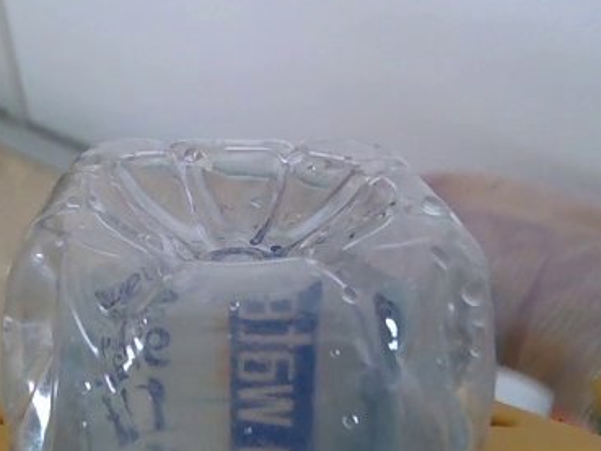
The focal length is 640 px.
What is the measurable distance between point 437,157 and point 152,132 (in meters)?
0.347

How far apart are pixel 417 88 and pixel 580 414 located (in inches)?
11.39

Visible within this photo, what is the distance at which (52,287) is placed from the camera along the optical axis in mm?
68

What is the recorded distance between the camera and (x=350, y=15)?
54.9 centimetres

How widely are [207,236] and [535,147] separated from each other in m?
0.533

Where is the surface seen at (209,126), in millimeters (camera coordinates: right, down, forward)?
(-103, -112, 713)

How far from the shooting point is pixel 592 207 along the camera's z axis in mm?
351

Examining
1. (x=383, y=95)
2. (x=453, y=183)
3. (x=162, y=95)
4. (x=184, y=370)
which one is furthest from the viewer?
(x=162, y=95)

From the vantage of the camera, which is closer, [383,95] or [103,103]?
[383,95]

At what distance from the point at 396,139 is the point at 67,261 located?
56.7cm

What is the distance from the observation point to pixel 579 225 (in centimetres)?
35.8

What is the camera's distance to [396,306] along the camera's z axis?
0.073 m

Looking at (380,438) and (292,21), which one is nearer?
(380,438)

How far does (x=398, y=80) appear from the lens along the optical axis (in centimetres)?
57.3

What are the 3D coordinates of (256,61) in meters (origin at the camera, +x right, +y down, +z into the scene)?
(-0.044, -0.163, 0.624)

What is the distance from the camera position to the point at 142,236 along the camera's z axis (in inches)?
2.92

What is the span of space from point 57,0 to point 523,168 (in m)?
0.521

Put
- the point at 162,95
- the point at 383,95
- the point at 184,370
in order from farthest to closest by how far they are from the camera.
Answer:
the point at 162,95 > the point at 383,95 > the point at 184,370

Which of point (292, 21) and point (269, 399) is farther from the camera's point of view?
point (292, 21)

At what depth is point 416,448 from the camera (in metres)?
0.069

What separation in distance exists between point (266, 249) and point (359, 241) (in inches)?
0.45

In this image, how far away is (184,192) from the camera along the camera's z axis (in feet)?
0.269

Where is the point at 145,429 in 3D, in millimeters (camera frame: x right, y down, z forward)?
(-15, 20, 62)
